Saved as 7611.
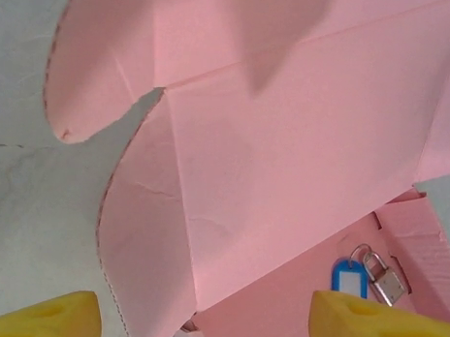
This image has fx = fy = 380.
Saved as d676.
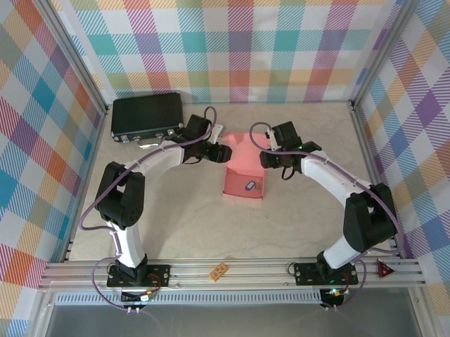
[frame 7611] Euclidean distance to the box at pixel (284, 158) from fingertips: 6.5 centimeters
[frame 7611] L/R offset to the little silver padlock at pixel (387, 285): 11.4 centimeters right
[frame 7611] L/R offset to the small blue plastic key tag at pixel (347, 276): 8.8 centimeters right
